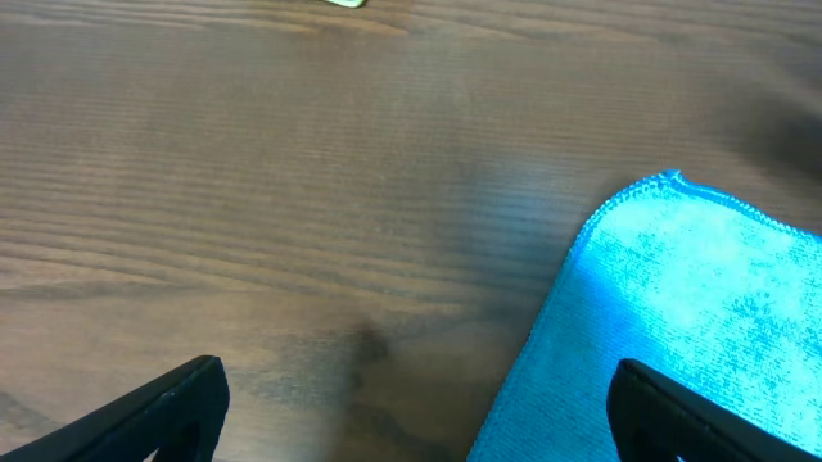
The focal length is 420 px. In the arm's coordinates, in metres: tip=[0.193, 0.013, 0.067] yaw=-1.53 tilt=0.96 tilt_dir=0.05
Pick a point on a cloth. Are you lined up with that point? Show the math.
Cloth: pixel (686, 293)
Where the gripper would land if lowered straight down: (415, 413)
Offset right in the image ≈ 0.118 m
Offset up in the image ≈ 0.048 m
Image right, in the arm's axes = (cos(yaw), sin(yaw)) = (cos(-1.53), sin(-1.53)) = (0.041, -0.999)
Image up, in the arm's axes = (-sin(yaw), cos(yaw)) = (0.999, 0.041)
Move = offset right × image right + offset up × image up = 0.118 × (0.041, -0.999) + 0.048 × (0.999, 0.041) = (0.053, -0.116) m
New position = tip + move = (0.193, 0.013) + (0.053, -0.116) = (0.246, -0.103) m
Length of the move = √(0.053² + (-0.116)²) = 0.128 m
Lined up (within 0.02 m)? 0.128 ≥ 0.02, so no
